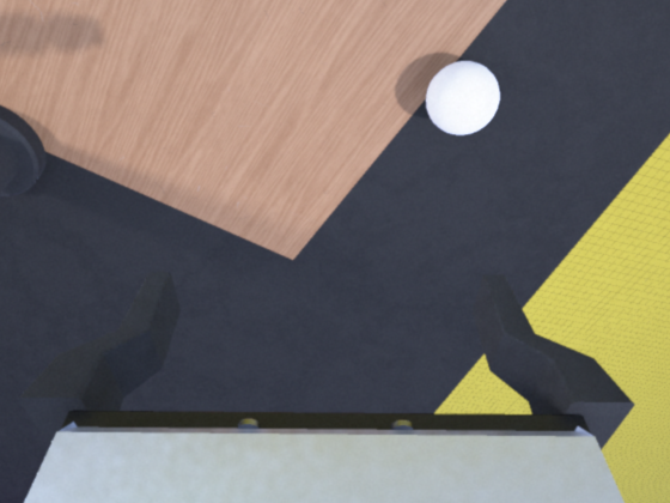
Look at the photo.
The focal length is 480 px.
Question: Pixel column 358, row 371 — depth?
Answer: 70.4 cm

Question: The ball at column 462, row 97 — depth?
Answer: 37.2 cm

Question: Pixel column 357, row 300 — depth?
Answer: 60.1 cm

